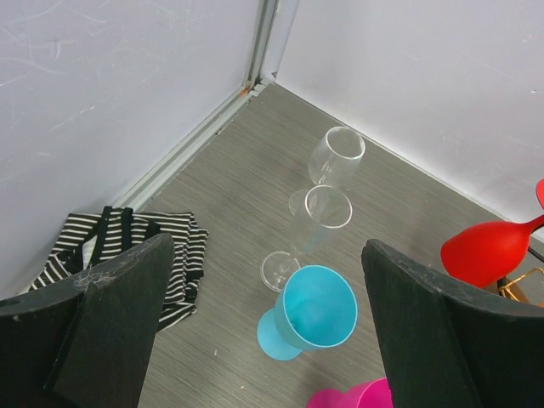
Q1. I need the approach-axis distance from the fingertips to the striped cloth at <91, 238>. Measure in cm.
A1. 18.2 centimeters.

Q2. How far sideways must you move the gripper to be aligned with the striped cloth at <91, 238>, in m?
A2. Left by 0.258 meters.

